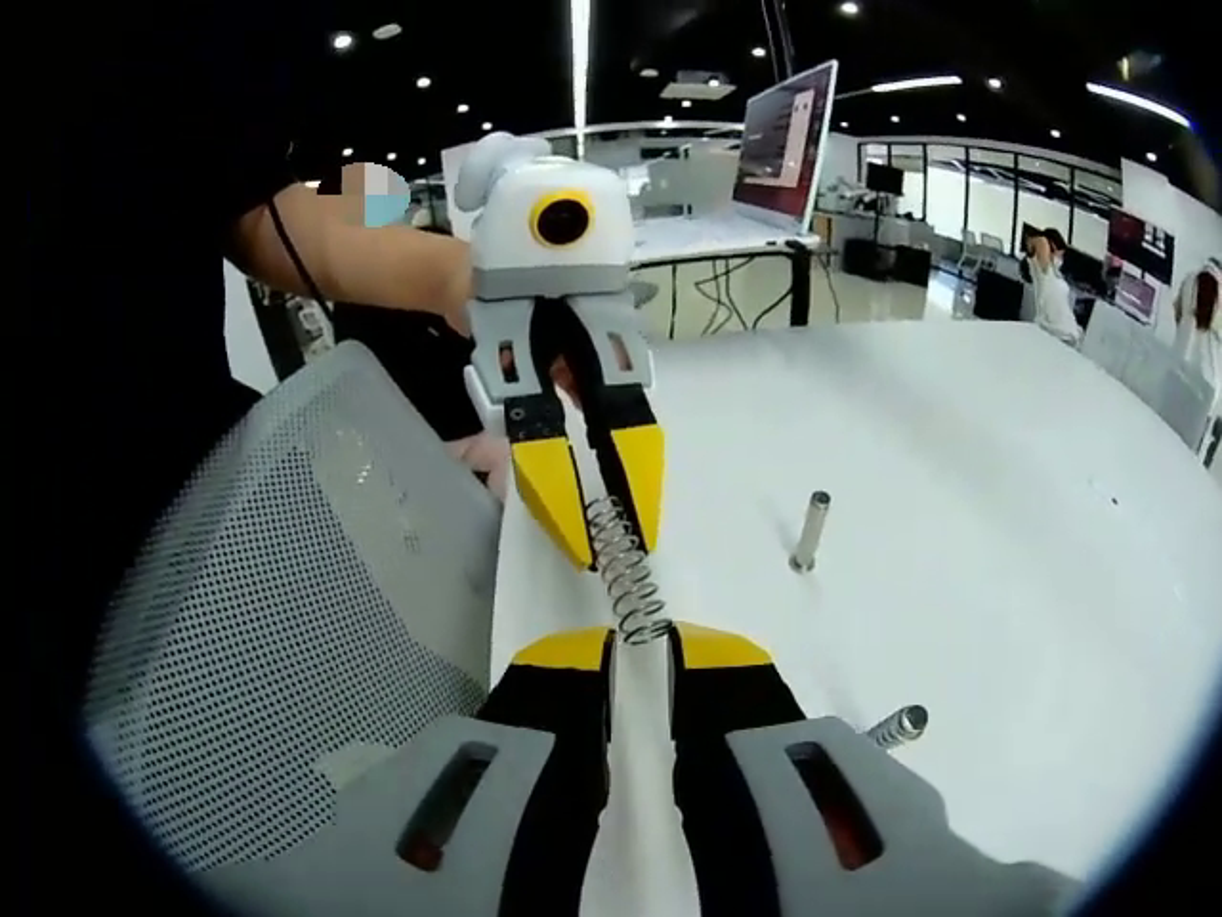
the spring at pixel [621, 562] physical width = 16 mm
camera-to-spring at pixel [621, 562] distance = 128 mm
